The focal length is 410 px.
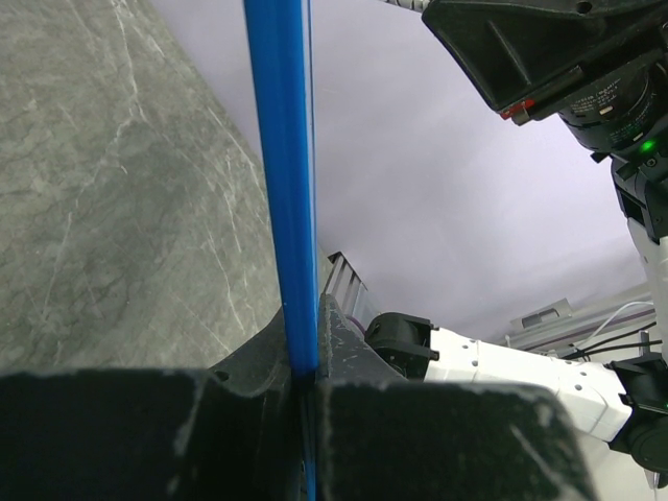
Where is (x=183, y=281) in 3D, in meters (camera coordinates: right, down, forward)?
(-0.144, 0.027, 0.392)

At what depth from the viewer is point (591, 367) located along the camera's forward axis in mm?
412

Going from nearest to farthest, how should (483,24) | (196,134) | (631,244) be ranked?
(483,24)
(196,134)
(631,244)

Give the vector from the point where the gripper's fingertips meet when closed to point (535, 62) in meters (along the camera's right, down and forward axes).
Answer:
(0.121, -0.126, 0.080)

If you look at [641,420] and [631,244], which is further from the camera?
[631,244]

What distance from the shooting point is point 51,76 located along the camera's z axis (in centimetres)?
36.4

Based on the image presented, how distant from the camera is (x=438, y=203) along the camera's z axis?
0.658 m

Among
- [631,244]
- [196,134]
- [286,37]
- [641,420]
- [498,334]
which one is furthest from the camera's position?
[498,334]

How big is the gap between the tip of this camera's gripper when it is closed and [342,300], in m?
0.520

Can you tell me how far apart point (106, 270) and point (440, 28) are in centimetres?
29.6

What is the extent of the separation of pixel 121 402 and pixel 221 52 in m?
0.659

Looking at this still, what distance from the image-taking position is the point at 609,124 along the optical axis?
28.3cm

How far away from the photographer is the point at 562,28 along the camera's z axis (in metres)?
0.214

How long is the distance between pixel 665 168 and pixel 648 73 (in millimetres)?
68

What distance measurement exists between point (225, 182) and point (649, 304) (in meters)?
0.658

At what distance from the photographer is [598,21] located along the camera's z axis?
20.9 cm

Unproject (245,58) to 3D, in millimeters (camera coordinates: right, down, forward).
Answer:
(-128, -286, 598)

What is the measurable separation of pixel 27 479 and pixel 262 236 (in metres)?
0.524

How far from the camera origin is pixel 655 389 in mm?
391

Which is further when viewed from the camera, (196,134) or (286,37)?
(196,134)

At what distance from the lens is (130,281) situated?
0.342 metres

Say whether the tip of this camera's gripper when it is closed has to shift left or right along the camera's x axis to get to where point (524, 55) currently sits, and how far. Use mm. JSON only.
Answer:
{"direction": "right", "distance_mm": 114}

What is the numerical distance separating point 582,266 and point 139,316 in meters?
0.669

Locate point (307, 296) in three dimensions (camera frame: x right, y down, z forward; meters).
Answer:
(-0.005, 0.008, 0.075)

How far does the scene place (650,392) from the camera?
0.389m

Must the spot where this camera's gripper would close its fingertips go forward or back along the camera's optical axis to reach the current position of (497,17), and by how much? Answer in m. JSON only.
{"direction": "forward", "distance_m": 0.062}

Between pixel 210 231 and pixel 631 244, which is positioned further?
pixel 631 244
